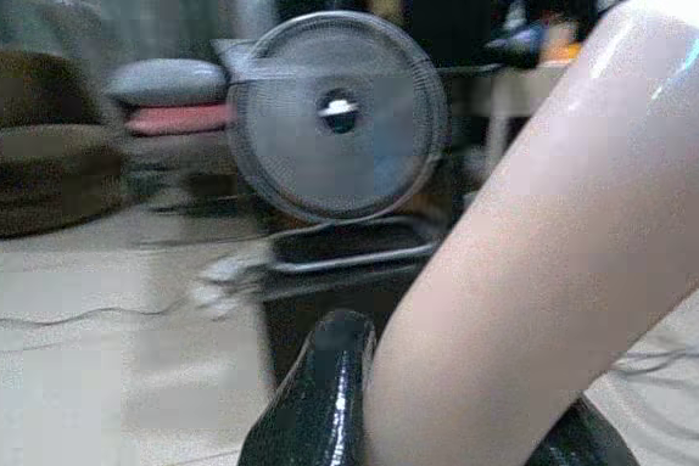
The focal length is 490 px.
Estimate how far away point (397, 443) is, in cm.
6.2
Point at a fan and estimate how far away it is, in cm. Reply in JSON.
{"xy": [337, 96], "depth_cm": 94.9}
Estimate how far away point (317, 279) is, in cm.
98.7
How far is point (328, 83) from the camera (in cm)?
95.2
